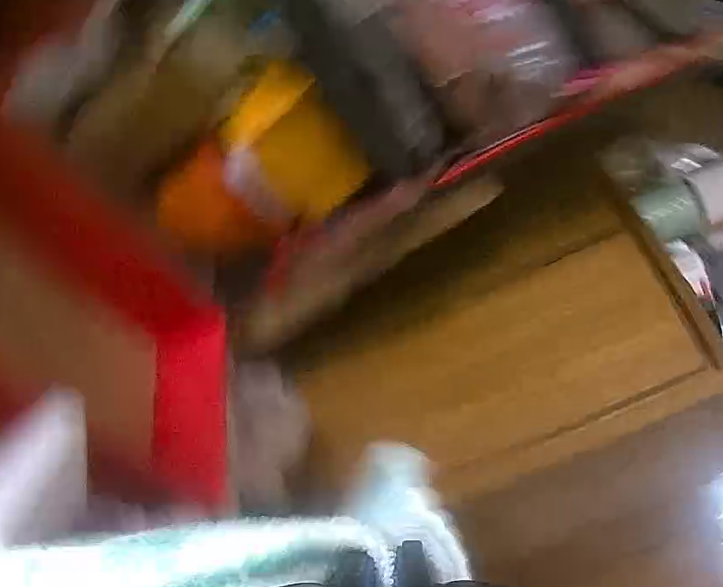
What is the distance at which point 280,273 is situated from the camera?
2.784ft

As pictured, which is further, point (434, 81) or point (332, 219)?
point (332, 219)

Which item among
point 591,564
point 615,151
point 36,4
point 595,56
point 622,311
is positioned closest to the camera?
point 36,4

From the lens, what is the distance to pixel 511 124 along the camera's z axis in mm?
779

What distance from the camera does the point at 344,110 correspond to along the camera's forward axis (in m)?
0.731

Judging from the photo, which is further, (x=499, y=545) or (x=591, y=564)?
(x=591, y=564)

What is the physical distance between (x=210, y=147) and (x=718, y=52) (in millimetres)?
681

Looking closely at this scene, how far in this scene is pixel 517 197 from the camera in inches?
42.75

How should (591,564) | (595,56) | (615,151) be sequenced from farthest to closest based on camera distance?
(591,564)
(615,151)
(595,56)

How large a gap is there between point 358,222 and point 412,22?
0.259 meters

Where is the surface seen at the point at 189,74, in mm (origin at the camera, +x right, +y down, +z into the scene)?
(-223, -293, 796)

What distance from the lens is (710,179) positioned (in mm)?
1152

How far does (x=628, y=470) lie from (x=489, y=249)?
41.8 cm

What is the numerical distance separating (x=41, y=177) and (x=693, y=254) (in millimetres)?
877

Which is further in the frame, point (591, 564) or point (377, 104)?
point (591, 564)

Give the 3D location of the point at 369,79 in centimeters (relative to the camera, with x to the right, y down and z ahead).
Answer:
(0.7, -24.3, 70.4)

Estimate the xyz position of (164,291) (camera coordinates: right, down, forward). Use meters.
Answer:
(-0.155, -0.005, 0.498)

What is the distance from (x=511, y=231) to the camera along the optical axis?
1.042 meters

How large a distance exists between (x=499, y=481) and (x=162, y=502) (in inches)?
20.13

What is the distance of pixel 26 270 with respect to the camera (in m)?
0.433

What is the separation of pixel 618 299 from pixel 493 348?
193 millimetres

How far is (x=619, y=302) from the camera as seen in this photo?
0.851 meters

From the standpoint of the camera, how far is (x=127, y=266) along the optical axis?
473 mm
